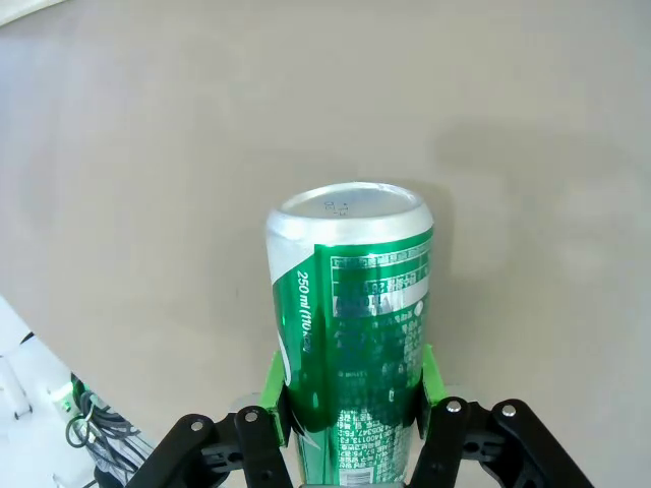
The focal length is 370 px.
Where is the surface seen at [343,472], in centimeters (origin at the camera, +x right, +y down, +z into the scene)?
(0.7, 8.2, 12.0)

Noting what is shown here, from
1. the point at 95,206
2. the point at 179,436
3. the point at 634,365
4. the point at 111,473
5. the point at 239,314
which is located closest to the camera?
the point at 179,436

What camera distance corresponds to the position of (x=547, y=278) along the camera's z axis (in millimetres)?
134

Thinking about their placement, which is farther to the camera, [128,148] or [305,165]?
[128,148]

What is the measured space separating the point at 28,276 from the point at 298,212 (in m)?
0.358

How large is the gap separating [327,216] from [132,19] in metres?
0.199

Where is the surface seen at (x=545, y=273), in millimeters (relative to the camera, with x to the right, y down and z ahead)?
(92, 9, 134)

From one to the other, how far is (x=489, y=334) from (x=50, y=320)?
0.384 meters

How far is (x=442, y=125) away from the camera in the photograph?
5.35 inches

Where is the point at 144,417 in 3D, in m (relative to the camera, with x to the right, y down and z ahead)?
(-0.153, 0.140, 0.264)

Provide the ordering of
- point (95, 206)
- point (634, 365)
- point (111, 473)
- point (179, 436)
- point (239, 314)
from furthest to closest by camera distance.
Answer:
point (111, 473), point (95, 206), point (239, 314), point (634, 365), point (179, 436)

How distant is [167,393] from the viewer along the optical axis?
0.241 m

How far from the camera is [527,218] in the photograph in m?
0.132

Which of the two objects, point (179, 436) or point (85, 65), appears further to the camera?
point (85, 65)

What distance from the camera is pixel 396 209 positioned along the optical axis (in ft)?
0.348

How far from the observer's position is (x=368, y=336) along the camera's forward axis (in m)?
0.110

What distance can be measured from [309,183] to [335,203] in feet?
0.165

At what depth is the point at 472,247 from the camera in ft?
0.470

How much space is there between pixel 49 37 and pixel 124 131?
0.536 ft

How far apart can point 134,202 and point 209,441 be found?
0.161m

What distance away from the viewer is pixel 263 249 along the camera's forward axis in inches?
7.06

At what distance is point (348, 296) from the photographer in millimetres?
106

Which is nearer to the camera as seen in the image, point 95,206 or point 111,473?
point 95,206
